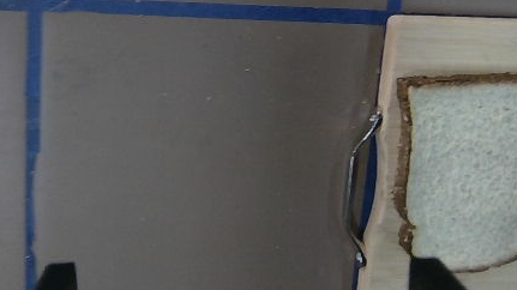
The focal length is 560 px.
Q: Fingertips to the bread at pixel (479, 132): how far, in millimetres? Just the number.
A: 266
